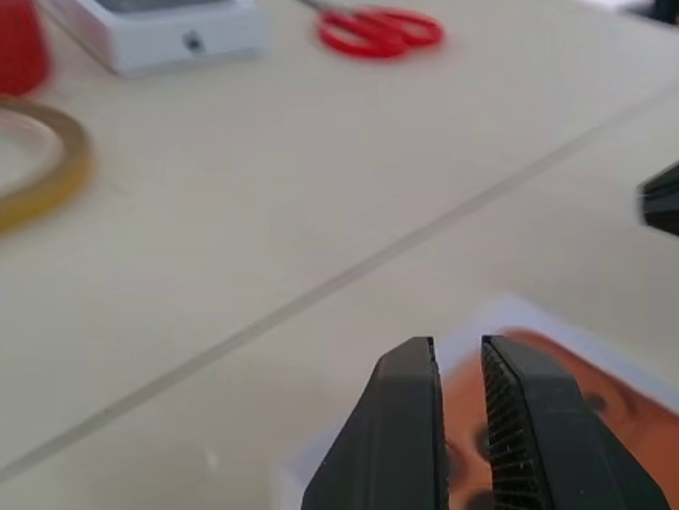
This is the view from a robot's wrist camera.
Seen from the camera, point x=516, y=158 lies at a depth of 31.4 cm.
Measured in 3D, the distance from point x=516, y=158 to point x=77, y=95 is 23.4 cm.
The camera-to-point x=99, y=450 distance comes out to 17.0 cm.
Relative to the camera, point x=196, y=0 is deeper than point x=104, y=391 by 20.3 cm.
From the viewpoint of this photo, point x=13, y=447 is 17.0 cm away.
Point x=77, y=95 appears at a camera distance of 34.4 cm.
